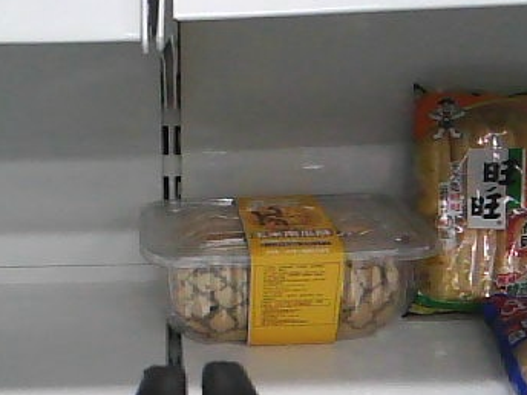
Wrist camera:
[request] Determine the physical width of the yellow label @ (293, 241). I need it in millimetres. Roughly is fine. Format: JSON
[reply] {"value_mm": 69}
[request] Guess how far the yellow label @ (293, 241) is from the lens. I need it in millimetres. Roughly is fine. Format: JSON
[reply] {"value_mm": 591}
